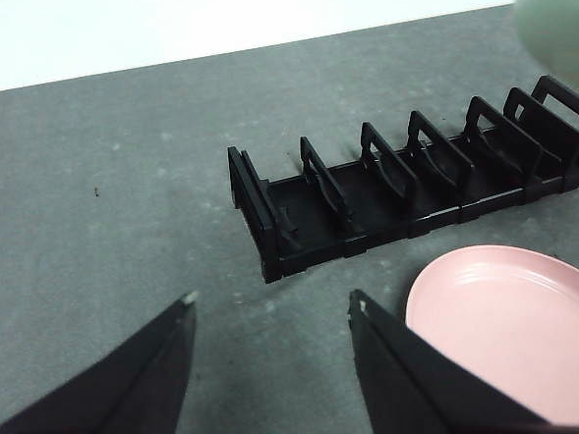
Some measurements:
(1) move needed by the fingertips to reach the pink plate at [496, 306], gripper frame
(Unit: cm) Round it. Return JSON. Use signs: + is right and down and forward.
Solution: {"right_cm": 20, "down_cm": 16, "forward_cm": 23}
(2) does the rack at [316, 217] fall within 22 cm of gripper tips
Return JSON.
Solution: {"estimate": false}
